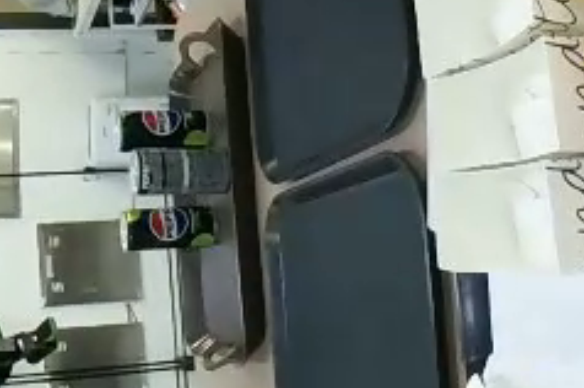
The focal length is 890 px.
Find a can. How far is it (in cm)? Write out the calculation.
Location: (146, 128)
Endpoints: (120, 131), (206, 127)
Apparent span = √((206 − 120)² + (131 − 127)²) = 86 px
Real span ≈ 10.7 cm
Depth = focal length × real span ÷ apparent span = 890 × 10.7 ÷ 86 = 110.7 cm
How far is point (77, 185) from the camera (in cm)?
396.3
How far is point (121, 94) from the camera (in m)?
4.038
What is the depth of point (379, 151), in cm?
67.3
